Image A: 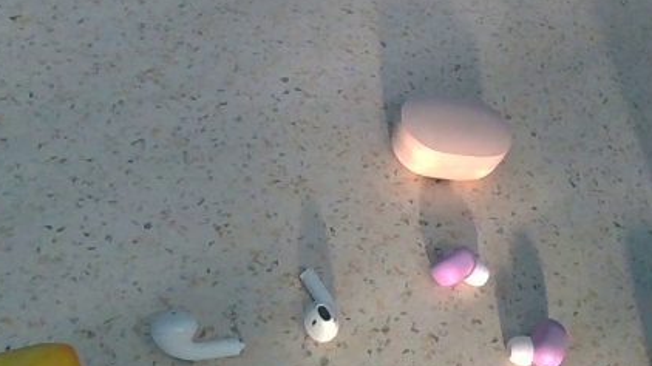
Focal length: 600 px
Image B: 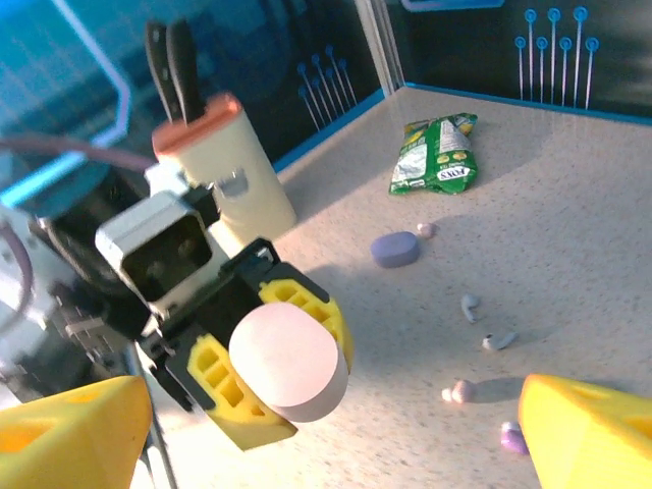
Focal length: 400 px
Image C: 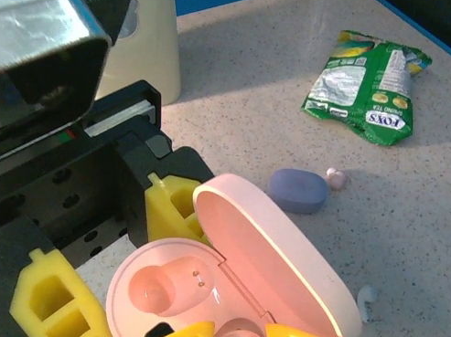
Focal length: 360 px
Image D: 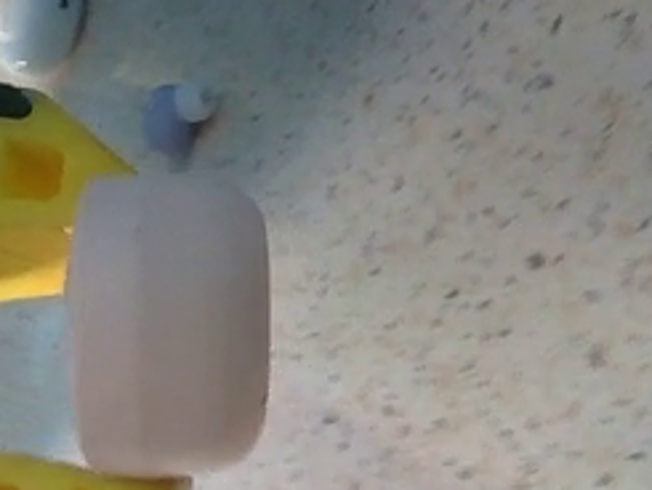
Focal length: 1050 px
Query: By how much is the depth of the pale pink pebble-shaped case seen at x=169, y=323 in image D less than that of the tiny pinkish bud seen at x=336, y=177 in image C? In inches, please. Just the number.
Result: 9.6
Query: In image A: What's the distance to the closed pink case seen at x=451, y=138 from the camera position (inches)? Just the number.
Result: 11.4
